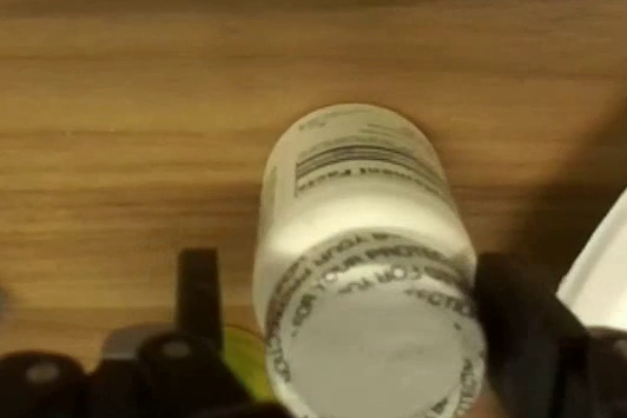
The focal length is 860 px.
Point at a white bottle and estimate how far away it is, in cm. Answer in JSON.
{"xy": [363, 271], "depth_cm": 15.0}
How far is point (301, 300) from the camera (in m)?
0.152
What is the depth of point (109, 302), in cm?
25.2
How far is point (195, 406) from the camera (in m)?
0.109
